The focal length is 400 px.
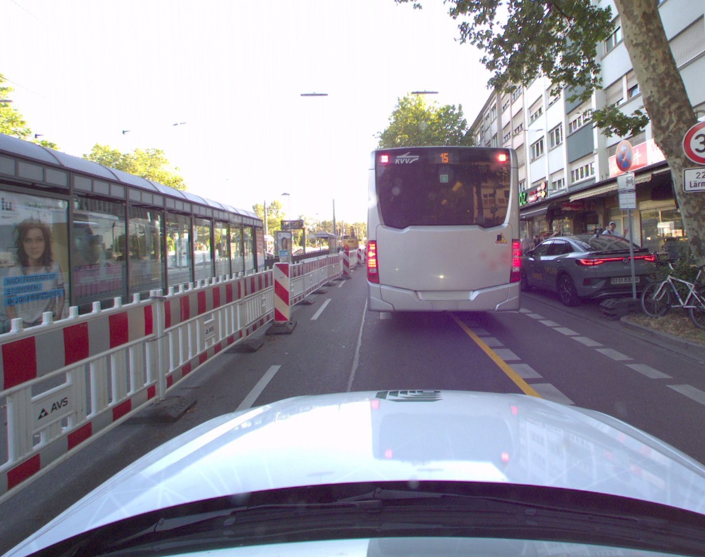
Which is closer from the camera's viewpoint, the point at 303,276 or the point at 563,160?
the point at 303,276

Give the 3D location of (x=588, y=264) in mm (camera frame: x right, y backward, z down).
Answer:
(5006, -7824, -282)

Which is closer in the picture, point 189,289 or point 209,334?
point 189,289

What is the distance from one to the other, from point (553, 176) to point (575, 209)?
624cm

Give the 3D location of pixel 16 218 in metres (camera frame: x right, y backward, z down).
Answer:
(-4.18, -5.56, -0.78)

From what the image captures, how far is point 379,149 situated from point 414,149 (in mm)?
592

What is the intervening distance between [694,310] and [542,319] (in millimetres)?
2404

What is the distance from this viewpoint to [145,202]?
27.8 ft

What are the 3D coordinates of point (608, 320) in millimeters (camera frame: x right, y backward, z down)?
(4742, -6897, 775)

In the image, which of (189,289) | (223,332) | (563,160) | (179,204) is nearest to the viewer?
(189,289)

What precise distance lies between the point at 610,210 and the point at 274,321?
17586mm

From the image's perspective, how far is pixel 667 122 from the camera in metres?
5.27

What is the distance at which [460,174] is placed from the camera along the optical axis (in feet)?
19.7

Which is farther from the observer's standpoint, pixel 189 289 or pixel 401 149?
pixel 401 149

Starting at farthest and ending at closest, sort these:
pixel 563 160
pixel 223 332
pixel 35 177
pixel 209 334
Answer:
pixel 563 160
pixel 35 177
pixel 223 332
pixel 209 334

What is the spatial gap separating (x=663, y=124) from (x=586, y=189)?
1162 centimetres

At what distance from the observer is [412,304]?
635 centimetres

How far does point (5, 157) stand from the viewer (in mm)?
5330

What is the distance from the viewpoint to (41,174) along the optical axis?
235 inches

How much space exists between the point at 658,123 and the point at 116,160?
2833 inches

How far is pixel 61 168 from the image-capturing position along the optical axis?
6205mm

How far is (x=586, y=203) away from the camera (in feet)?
63.7

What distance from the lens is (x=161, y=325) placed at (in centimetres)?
394
